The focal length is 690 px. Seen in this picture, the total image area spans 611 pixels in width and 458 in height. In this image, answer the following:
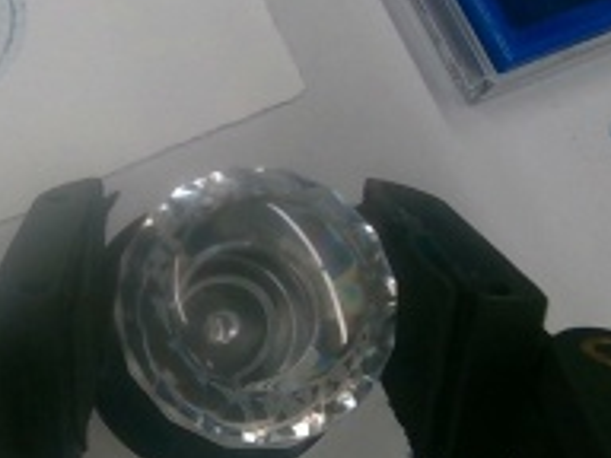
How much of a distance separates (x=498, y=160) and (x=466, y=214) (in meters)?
0.016

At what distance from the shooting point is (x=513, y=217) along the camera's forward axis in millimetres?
173

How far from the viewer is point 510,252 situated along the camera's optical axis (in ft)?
0.558

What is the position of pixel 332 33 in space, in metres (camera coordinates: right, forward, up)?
(0.006, 0.173, 0.048)

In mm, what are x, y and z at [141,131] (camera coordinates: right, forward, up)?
(-38, 155, 22)

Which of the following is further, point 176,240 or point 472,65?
point 472,65

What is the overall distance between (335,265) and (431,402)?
0.063ft

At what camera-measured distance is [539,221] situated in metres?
0.174

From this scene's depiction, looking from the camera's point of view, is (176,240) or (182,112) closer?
(176,240)

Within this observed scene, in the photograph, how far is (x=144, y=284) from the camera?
84mm

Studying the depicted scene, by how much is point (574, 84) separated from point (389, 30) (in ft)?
0.156

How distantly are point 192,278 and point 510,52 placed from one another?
0.350ft

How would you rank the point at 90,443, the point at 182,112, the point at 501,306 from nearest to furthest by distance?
the point at 501,306 → the point at 90,443 → the point at 182,112

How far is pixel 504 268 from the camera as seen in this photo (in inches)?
3.40

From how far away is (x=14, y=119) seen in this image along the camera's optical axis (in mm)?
149

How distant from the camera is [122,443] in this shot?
139 millimetres

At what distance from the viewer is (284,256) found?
0.089 meters
